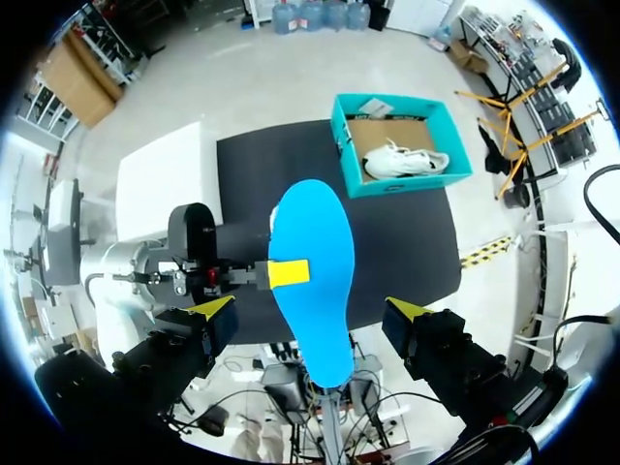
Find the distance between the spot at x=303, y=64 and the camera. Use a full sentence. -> The depth of the spot at x=303, y=64 is 1511 mm.
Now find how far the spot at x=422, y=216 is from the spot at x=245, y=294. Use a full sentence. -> distance from the spot at x=245, y=294 to the spot at x=422, y=216 is roughly 637 mm
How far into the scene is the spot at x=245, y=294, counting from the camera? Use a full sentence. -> In this image, the depth of the spot at x=245, y=294 is roughly 594 mm.
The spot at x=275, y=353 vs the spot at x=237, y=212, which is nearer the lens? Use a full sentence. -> When the spot at x=275, y=353 and the spot at x=237, y=212 are compared by distance to the camera, the closer is the spot at x=237, y=212.
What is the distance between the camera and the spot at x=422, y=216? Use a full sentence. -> The depth of the spot at x=422, y=216 is 627 mm.
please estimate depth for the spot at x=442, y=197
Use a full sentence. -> The camera sees the spot at x=442, y=197 at a depth of 635 mm.
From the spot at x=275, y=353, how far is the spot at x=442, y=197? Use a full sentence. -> The spot at x=275, y=353 and the spot at x=442, y=197 sit about 1272 mm from each other.
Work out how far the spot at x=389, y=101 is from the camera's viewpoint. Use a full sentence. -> The range from the camera to the spot at x=389, y=101 is 530 mm.
